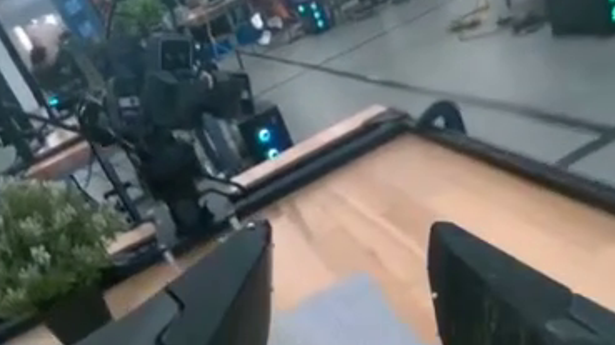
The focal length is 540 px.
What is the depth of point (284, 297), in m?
0.59
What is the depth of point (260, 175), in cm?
96.6
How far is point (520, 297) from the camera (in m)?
0.07
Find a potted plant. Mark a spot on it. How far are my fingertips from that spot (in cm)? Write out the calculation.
Where the fingertips would meet: at (356, 263), depth ≈ 10.9 cm
Potted plant: at (37, 234), depth ≈ 58.0 cm
Forward = object depth - fingertip depth = 58.0 - 10.9 = 47.1 cm
Right of the fingertips ≈ -30.0 cm
Down from the fingertips ≈ 5.0 cm
Distance = sqrt(forward^2 + right^2 + down^2) = sqrt(47.1^2 + (-30.0)^2 + 5.0^2) = 56.1 cm
